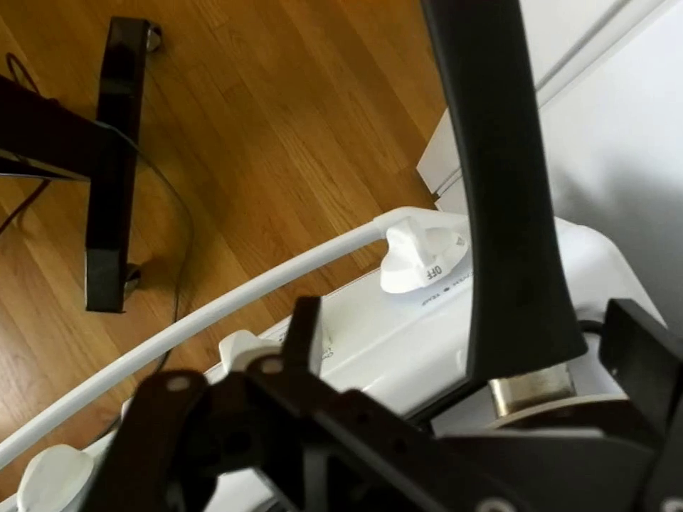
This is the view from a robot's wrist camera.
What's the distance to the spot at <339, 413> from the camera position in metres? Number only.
0.091
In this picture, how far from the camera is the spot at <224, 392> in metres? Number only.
0.114
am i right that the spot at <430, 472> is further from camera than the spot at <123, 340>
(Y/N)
N
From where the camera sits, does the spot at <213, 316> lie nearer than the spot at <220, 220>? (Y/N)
Y
